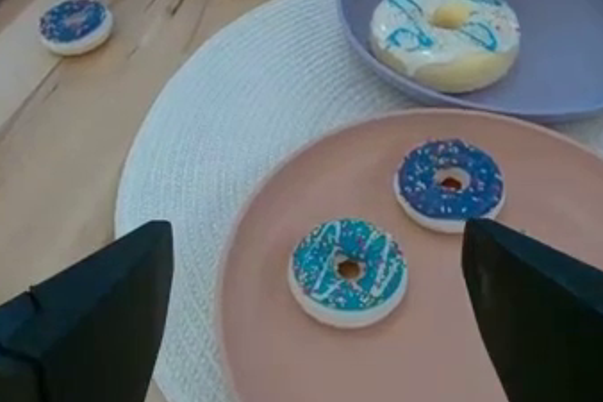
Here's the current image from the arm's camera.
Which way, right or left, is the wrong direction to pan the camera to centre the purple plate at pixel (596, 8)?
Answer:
Left.
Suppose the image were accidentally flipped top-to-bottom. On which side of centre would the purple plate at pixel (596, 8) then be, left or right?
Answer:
Right.
